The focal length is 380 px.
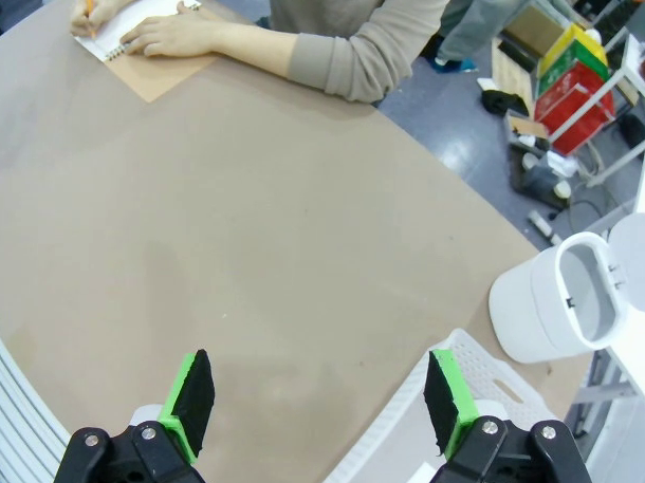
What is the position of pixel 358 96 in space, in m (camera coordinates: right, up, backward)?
(0.052, 0.207, -0.523)

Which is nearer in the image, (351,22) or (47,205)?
(47,205)

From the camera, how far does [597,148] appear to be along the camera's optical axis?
2.00 meters

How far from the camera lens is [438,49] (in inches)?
73.21

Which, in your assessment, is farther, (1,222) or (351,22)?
(351,22)

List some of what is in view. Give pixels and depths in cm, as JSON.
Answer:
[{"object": "notebook", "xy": [129, 13], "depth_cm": 54.6}, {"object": "white lidded bin", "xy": [558, 308], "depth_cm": 34.5}]

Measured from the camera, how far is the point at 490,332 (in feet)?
1.50

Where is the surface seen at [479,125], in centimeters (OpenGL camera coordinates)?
(81.5, 61.0, -182.9)

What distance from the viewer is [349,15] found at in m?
0.57

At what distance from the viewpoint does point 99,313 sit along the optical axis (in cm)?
37.8

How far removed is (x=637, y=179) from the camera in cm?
203.0

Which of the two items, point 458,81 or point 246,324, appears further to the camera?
point 458,81

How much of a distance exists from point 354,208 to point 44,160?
1.426 ft

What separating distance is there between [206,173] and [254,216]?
0.08m

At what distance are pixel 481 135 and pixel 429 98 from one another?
326 millimetres

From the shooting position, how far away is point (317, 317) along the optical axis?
0.42 meters

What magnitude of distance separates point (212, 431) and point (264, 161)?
33.1 centimetres

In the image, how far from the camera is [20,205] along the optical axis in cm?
39.8
